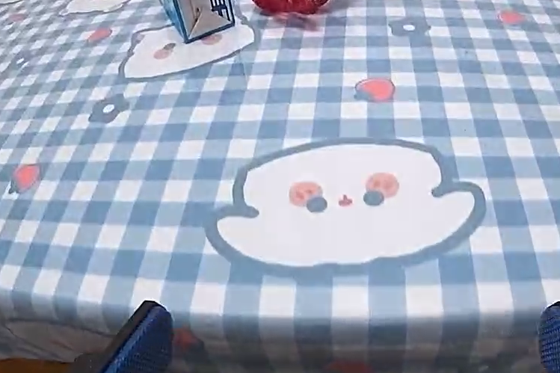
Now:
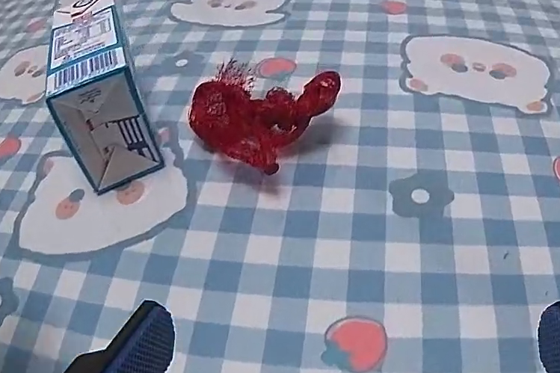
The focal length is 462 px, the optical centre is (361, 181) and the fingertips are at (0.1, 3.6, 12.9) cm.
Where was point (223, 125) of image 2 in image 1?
out of view
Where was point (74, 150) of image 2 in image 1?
[177, 7]
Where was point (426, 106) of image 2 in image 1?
out of view
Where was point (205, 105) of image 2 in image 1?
out of view
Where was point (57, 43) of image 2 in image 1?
out of view
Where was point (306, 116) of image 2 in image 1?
out of view
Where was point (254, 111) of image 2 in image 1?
out of view
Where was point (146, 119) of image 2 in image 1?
out of view
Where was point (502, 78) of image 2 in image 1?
out of view
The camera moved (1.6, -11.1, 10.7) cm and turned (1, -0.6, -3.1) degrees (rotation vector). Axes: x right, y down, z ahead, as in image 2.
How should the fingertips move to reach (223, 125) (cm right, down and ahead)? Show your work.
Match in image 1: out of view, so can't triangulate
Estimated depth ≈ 22.9 cm
Right of the camera ≈ -7.1 cm
Down from the camera ≈ -2.9 cm
Offset = (right, down, depth) − fingertips = (-7.1, -2.9, 22.9) − (0.1, 3.6, 12.9) = (-7.2, -6.5, 10.0) cm
If I closed now, would that point be between the fingertips? no
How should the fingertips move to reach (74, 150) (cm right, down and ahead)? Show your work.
Match in image 1: (177, 7)
Lens distortion: too large to triangulate
Estimated depth ≈ 18.9 cm
Right of the camera ≈ -13.6 cm
Down from the camera ≈ -1.5 cm
Offset = (right, down, depth) − fingertips = (-13.6, -1.5, 18.9) − (0.1, 3.6, 12.9) = (-13.7, -5.1, 6.0) cm
If I closed now, would that point be between the fingertips? no
